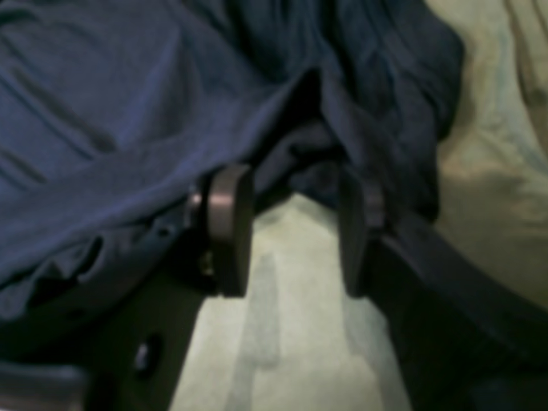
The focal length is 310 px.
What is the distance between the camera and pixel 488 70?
0.119 m

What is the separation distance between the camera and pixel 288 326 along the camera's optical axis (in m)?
0.135

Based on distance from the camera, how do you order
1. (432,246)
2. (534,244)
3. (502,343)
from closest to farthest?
(502,343)
(432,246)
(534,244)

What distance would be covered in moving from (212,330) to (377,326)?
0.252 ft

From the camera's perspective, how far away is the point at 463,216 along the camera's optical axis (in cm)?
10.8

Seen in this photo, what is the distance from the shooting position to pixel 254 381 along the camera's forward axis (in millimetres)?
137

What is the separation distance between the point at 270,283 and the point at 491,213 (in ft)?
0.307

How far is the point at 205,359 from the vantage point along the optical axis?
0.148 m

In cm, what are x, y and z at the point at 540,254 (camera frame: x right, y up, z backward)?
(9.4, -1.7, -10.4)

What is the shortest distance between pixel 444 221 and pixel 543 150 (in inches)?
1.75

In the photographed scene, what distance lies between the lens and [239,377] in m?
0.140

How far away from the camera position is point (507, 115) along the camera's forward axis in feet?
0.375

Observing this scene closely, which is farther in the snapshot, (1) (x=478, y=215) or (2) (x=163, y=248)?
(1) (x=478, y=215)

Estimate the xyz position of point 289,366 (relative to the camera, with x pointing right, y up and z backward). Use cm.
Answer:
(0.7, -6.8, -13.1)

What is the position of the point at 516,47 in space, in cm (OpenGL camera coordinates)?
(9.8, 6.4, -12.0)

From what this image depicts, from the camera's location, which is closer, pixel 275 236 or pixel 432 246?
pixel 432 246

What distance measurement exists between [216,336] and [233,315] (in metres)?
0.013

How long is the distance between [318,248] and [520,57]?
11.3 cm

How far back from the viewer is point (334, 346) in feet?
0.411

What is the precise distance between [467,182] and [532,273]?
1.52 inches

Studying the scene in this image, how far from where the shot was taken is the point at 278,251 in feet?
0.474

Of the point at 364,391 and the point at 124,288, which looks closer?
the point at 124,288

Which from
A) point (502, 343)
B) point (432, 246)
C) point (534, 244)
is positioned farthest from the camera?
point (534, 244)
